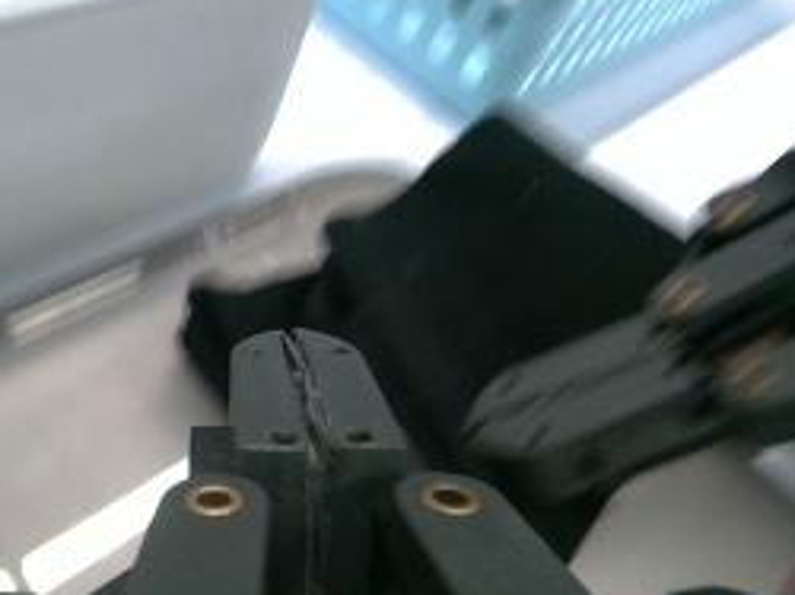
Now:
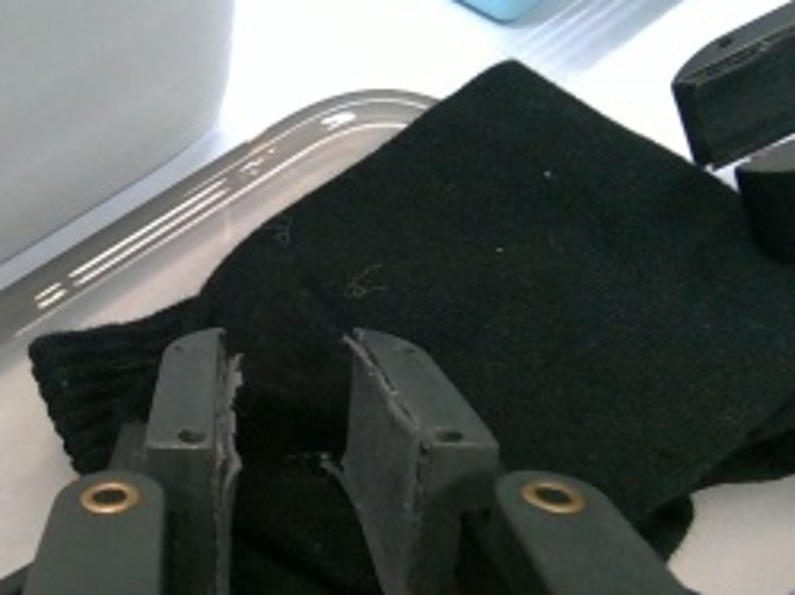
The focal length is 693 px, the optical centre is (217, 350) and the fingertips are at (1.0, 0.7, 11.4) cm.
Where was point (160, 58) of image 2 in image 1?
[236, 109]
